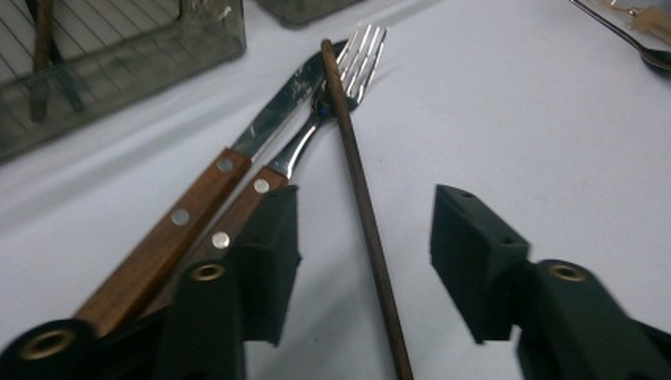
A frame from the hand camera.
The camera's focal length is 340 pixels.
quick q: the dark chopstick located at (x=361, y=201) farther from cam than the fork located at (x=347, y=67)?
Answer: No
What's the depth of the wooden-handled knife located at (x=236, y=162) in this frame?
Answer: 5.7 inches
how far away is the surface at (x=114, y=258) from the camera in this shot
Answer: 5.0 inches
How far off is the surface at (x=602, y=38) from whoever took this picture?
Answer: 10.0 inches
